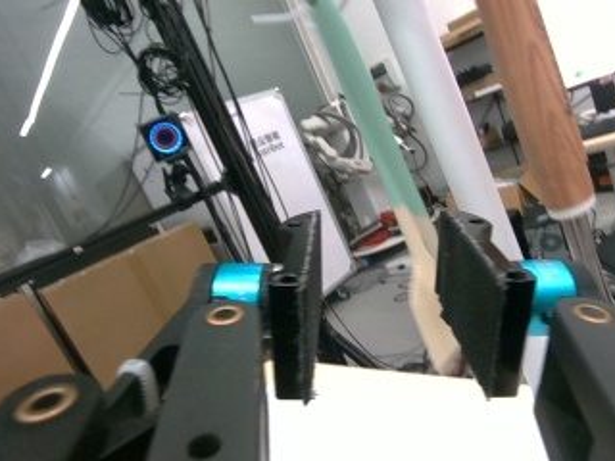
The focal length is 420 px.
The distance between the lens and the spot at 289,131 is 261 centimeters.
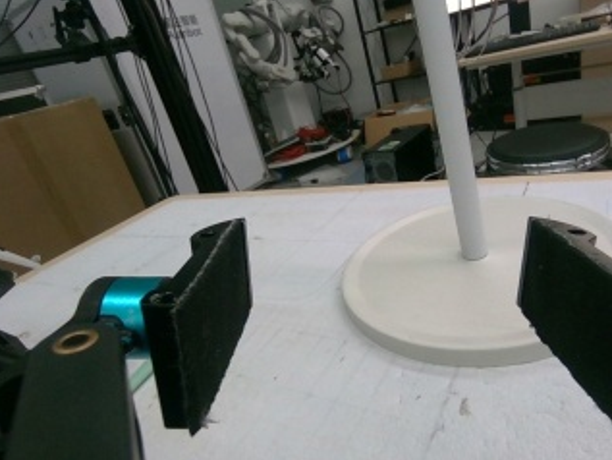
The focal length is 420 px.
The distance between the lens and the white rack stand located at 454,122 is 26 centimeters.
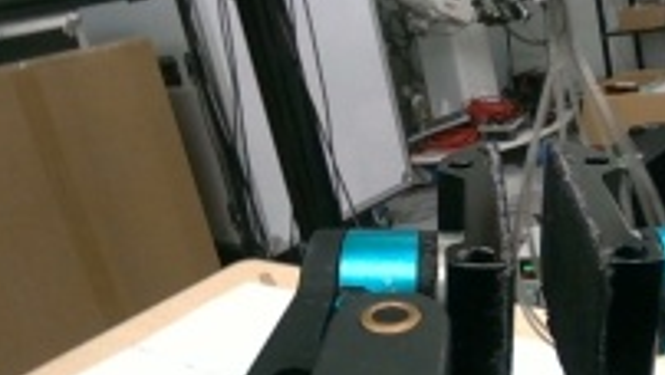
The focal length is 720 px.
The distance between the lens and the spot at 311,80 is 173 centimeters.
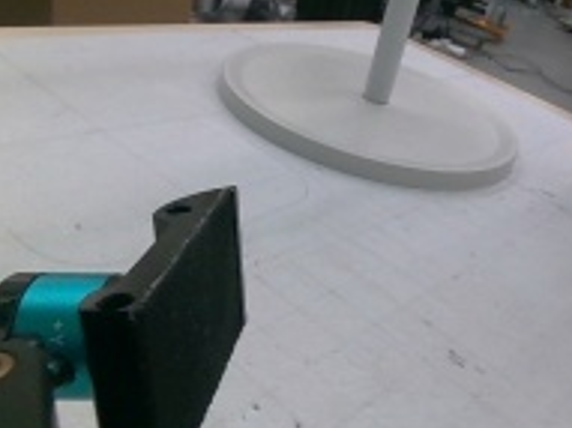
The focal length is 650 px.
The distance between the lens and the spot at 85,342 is 7 centimeters.
